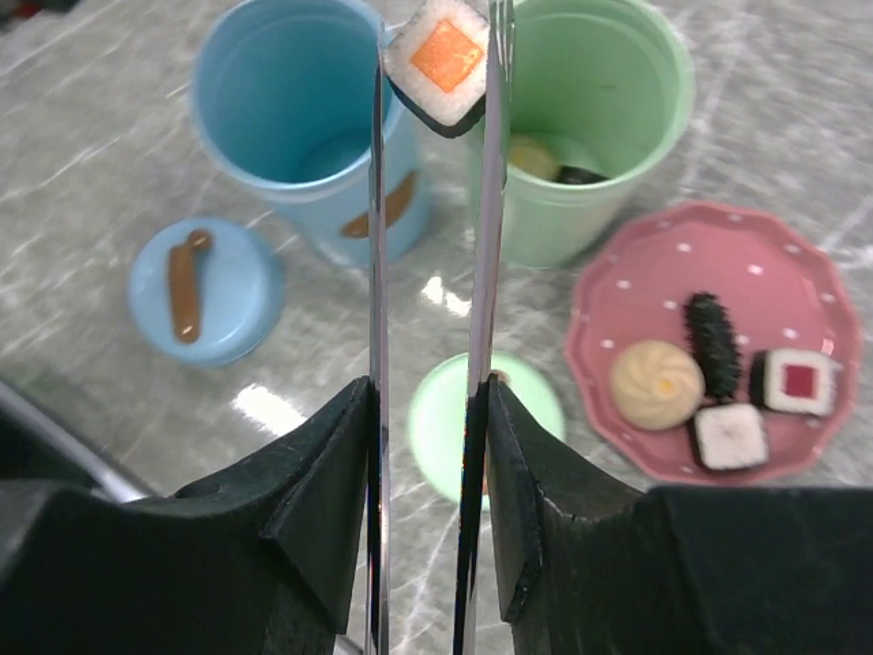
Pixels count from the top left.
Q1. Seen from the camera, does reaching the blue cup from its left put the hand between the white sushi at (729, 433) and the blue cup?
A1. no

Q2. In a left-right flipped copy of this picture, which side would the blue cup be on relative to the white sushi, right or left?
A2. right

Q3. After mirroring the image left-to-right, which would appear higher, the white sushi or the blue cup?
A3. the blue cup

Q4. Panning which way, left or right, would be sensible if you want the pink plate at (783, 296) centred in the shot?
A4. right

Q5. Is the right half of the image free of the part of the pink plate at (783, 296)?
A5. no

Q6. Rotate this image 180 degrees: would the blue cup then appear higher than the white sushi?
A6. no

